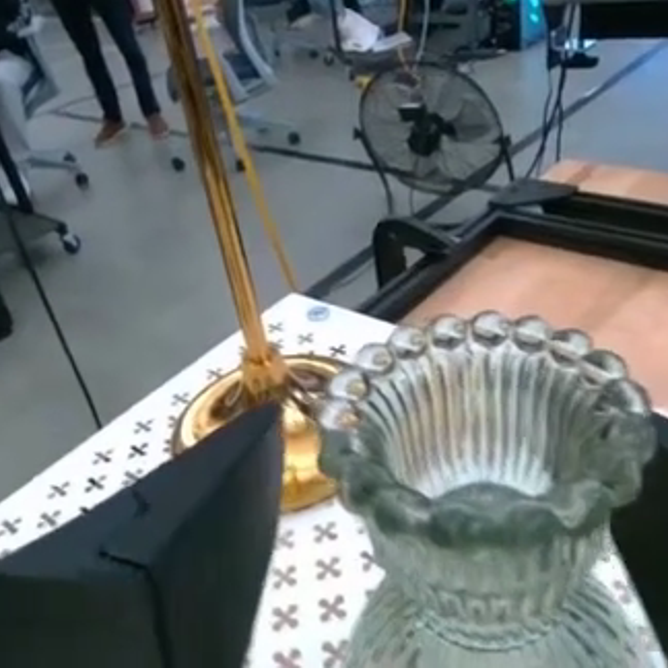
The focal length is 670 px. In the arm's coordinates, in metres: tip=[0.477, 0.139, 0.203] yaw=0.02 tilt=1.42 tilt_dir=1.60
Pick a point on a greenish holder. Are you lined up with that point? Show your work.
Greenish holder: at (477, 483)
Spot straight below the gripper: (429, 419)
Error right in the image ≈ 0.007 m
Error up in the image ≈ -0.011 m
Image right, in the arm's axes = (cos(yaw), sin(yaw)) = (cos(0.02), sin(0.02)) = (1.000, 0.020)
Image up, in the arm's axes = (-sin(yaw), cos(yaw)) = (-0.020, 1.000)
Move = error right × image right + error up × image up = 0.007 × (1.000, 0.020) + (-0.011) × (-0.020, 1.000) = (0.007, -0.011) m
Target = tip + move = (0.477, 0.139) + (0.007, -0.011) = (0.484, 0.128) m
Distance to move = √(0.007² + (-0.011)²) = 0.013 m
Lined up (within 0.02 m)? 0.013 < 0.02, so yes
